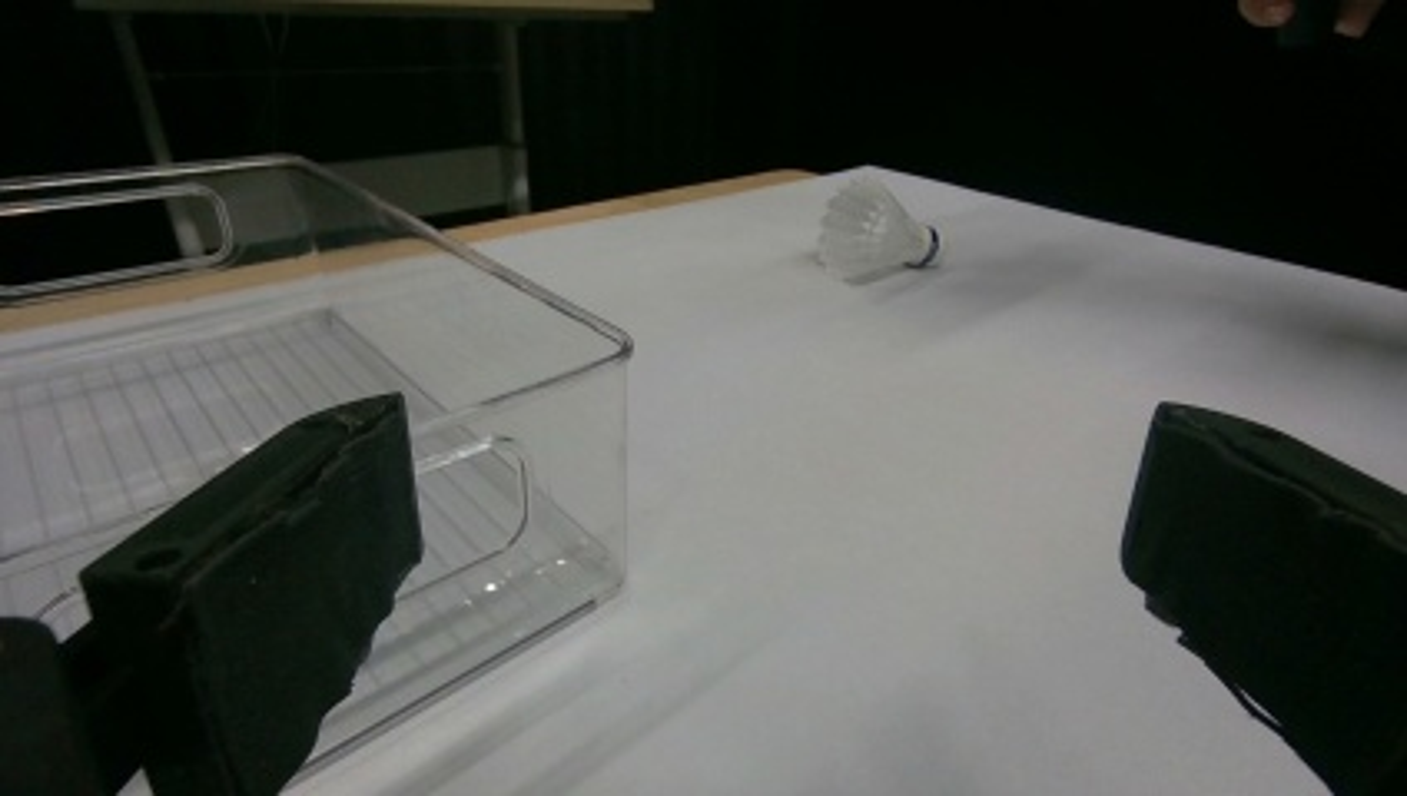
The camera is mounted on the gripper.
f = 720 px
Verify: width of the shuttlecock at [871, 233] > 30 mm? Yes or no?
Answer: Yes
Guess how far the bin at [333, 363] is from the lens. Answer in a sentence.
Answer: The bin at [333, 363] appears at a camera distance of 318 mm.
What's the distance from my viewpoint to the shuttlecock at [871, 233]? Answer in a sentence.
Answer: From the viewpoint of this photo, the shuttlecock at [871, 233] is 445 mm away.
